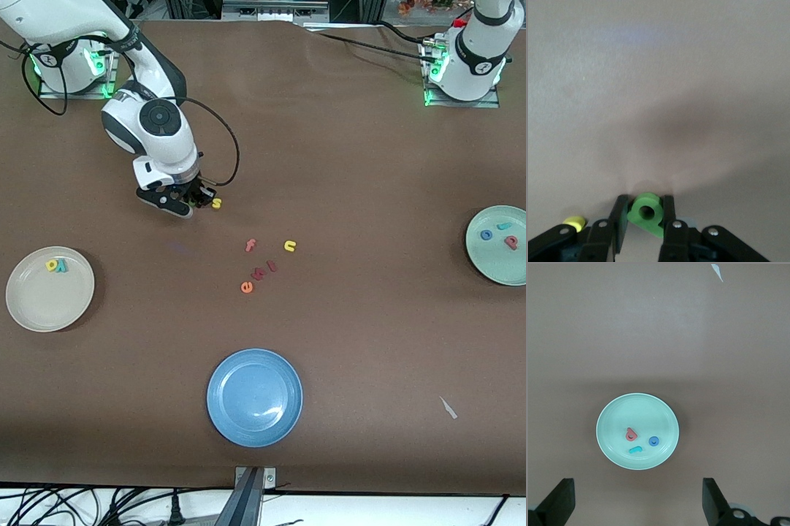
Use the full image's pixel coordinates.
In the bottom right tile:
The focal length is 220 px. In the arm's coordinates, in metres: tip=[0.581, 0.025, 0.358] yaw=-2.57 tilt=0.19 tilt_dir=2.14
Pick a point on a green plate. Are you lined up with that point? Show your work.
Green plate: pixel (615, 423)
Spot straight below the gripper: (648, 384)
Offset right in the image ~ -0.083 m
Offset up in the image ~ -0.095 m
Image right, in the arm's axes = (cos(yaw), sin(yaw)) = (cos(-2.57), sin(-2.57)) = (-0.841, -0.541)
Image up, in the arm's axes = (-sin(yaw), cos(yaw)) = (0.541, -0.841)
Move = offset right * image right + offset up * image up = -0.083 * (-0.841, -0.541) + (-0.095) * (0.541, -0.841) = (0.018, 0.125) m
Target = tip + move = (0.581, 0.025) + (0.018, 0.125) = (0.599, 0.150) m
Distance to move = sqrt(0.018**2 + 0.125**2) = 0.126 m
Lined up (within 0.02 m)? 0.126 >= 0.02, so no
